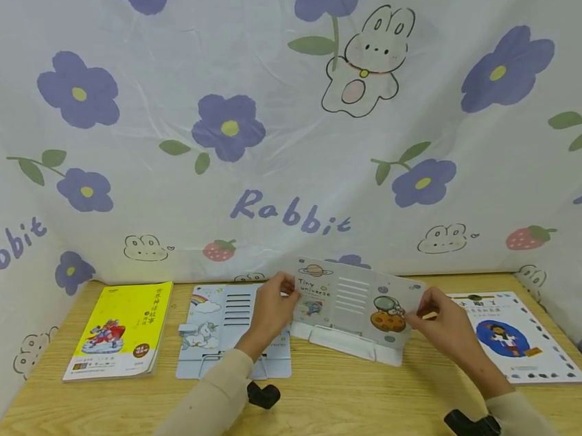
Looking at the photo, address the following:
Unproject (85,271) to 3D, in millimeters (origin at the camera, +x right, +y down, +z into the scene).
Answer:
(-477, 138, 732)

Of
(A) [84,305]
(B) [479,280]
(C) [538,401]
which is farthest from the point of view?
(B) [479,280]

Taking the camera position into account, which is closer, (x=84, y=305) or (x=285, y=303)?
(x=285, y=303)

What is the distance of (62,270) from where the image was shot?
68.5cm

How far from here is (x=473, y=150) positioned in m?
0.589

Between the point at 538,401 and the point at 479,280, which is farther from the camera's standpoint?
the point at 479,280

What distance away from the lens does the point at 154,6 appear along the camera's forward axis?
1.353 feet

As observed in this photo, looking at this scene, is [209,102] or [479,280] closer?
[209,102]

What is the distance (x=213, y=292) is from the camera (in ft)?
2.408

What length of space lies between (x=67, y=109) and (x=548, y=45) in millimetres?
686

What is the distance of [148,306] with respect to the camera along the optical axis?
27.54 inches

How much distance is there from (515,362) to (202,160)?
25.56 inches

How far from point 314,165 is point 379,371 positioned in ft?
1.363

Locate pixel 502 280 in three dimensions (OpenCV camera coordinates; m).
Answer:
(0.458, 0.153, 0.796)

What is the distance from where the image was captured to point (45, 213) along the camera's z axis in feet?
2.023

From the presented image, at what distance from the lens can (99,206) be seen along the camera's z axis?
606mm

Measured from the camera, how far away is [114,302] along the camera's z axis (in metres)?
0.709

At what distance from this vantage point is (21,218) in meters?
0.560

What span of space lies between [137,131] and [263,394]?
0.482 m

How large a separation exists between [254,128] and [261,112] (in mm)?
29

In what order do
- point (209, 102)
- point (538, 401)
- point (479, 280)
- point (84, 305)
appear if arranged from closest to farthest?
point (209, 102) → point (538, 401) → point (84, 305) → point (479, 280)

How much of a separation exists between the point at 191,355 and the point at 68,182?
1.375 feet

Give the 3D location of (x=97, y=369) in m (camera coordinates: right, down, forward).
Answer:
(-0.355, 0.308, 0.577)
